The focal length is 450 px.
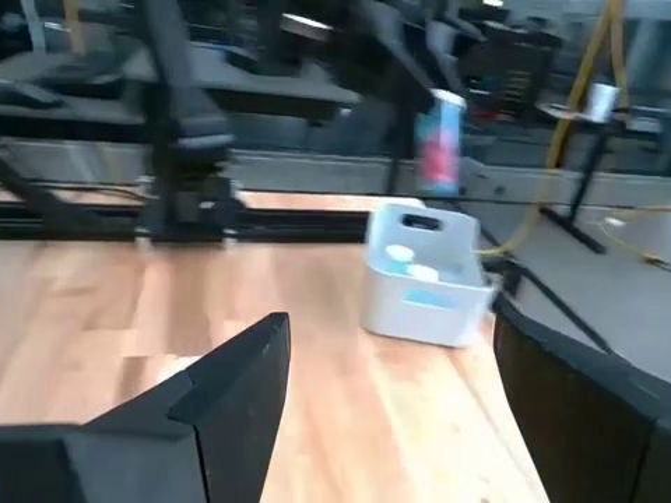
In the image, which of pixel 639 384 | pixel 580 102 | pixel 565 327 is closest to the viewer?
pixel 639 384

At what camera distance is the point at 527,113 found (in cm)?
228.2

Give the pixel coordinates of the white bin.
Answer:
(427,274)

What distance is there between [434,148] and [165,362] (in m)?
0.303

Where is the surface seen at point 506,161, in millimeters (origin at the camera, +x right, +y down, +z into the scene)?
(1411, -741, 3659)

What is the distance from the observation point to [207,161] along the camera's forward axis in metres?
0.565

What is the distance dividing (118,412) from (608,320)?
253.6 cm

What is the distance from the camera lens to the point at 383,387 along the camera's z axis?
42.2 cm

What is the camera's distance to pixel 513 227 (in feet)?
10.079

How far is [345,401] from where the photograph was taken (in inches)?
15.80

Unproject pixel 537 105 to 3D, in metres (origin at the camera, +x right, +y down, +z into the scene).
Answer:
(1.040, -0.751, 2.275)

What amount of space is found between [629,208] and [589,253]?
51.56 inches

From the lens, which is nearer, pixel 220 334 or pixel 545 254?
pixel 220 334

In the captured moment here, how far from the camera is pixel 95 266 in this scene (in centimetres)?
53.7

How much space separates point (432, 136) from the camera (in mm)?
291

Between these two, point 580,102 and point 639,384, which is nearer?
point 639,384

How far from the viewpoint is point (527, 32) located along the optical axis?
6.809 feet

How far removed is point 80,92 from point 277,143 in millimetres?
2666
